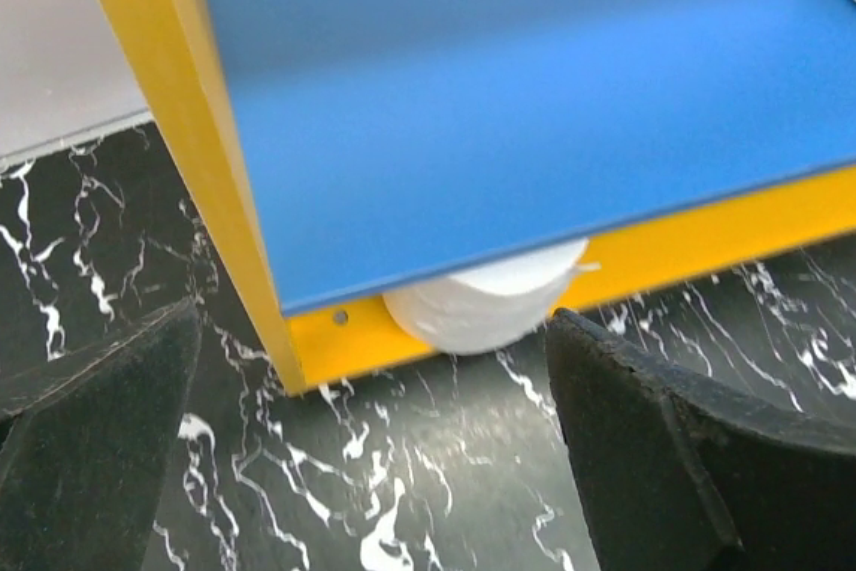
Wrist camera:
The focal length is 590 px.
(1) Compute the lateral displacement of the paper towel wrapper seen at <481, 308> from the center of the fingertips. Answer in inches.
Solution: right: 2.1 in
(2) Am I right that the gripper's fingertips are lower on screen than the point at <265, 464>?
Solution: no
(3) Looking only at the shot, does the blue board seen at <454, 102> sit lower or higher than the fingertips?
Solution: higher
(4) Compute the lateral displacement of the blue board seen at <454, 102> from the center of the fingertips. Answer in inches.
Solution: right: 1.5 in
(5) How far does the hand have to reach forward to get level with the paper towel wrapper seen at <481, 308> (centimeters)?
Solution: 8.5 cm
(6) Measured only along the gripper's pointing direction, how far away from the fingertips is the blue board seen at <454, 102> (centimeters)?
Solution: 15.8 cm
